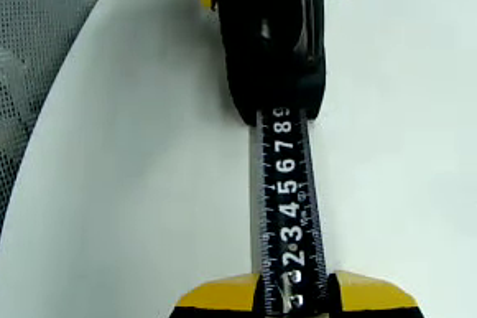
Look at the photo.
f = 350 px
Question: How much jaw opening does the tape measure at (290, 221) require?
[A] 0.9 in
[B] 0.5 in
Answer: A

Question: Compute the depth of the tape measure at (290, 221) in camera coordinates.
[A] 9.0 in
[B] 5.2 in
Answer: B

